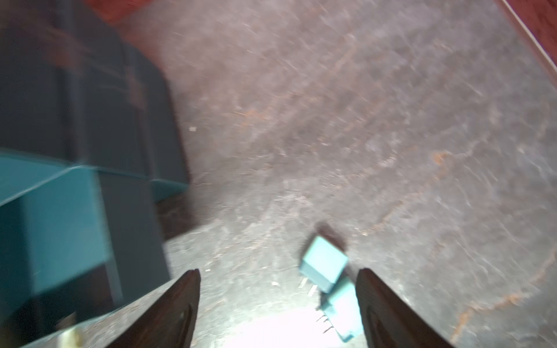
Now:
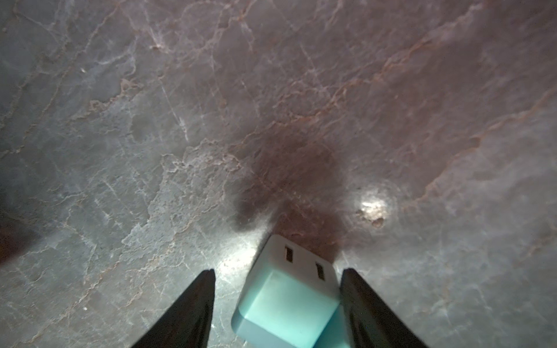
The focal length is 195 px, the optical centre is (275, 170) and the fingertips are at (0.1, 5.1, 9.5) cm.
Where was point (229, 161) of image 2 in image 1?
[302, 199]
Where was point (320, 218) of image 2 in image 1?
[339, 229]
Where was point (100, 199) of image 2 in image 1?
[239, 209]
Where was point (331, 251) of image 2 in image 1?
[344, 245]
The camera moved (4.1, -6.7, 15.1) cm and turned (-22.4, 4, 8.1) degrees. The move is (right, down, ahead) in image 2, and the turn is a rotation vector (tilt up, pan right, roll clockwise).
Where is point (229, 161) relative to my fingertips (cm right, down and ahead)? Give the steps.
Same point in image 1: (302, 199)
Lens distortion: small
Without the rotation = (302, 199) rotated by (22.4, -4, -8.1) degrees = (287, 119)
Shift in x = 287 - 229 = 58 px
Pixels from centre = 287 - 275 = 12 px
Depth = (focal length * move right - pixels from centre * move ahead) / shift = (195 * 4.1 - 12 * 15.1) / 58 = (799.5 - 181.2) / 58 = 618.3 / 58 = 10.7 cm
Right of the camera = (x - centre x) * depth / focal length = (229 - 275) * 10.7 / 195 = -2.5 cm
Down from the camera = (y - centre y) * depth / focal length = (161 - 170) * 10.7 / 195 = -0.5 cm
Offset = (right, down, depth) - fingertips = (-2.5, -0.5, 10.7) - (0.1, 5.1, 9.5) = (-2.6, -5.6, 1.2) cm
Is that point where the fingertips would close? no
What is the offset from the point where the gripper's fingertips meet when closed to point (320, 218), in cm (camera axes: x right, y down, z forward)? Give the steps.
Same point in image 1: (339, 229)
Lens distortion: small, but non-square pixels can throw off triangulation
Estimated depth: about 10.8 cm
Right of the camera: about 2.5 cm
Down from the camera: about 2.4 cm
Offset = (right, down, depth) - fingertips = (2.5, 2.4, 10.8) - (0.1, 5.1, 9.5) = (2.4, -2.7, 1.3) cm
Is that point where the fingertips would close? no
